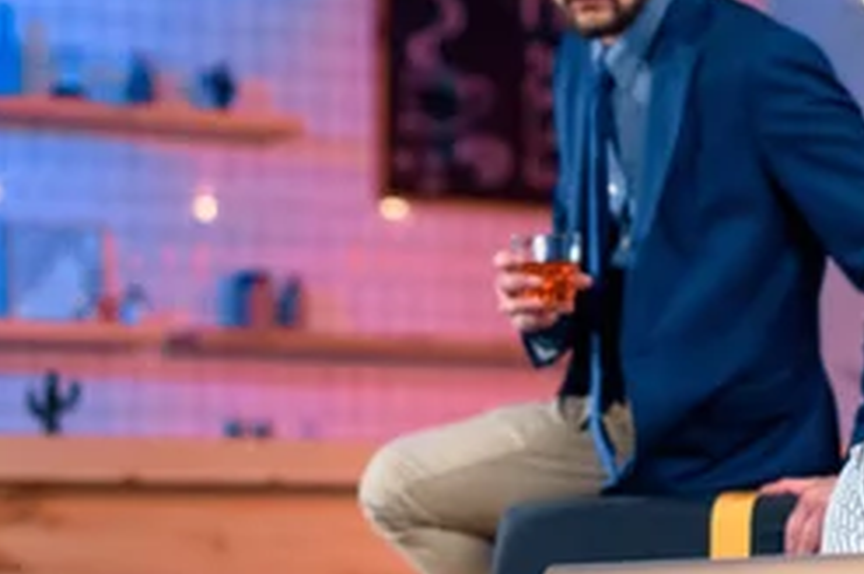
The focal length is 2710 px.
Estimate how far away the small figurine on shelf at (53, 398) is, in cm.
559.4
